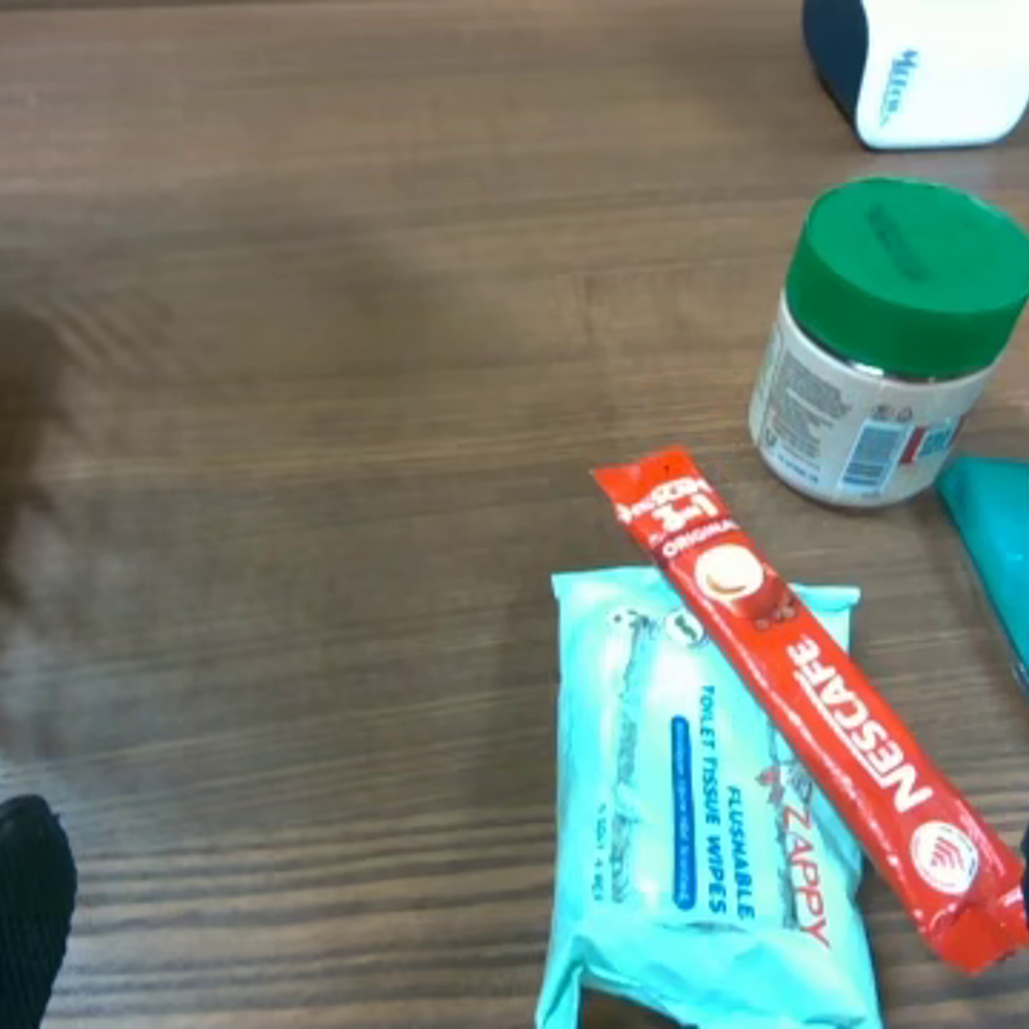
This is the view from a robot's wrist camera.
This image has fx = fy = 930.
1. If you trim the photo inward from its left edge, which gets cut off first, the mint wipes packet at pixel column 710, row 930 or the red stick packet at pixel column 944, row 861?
The mint wipes packet
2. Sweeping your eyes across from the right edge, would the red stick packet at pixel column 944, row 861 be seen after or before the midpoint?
Before
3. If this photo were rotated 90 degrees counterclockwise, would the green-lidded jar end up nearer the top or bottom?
Top
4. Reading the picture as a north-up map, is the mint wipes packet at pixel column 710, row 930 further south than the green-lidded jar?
Yes
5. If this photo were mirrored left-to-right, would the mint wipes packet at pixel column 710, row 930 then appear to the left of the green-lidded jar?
No
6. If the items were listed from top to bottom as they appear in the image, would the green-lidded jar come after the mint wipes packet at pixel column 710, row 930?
No
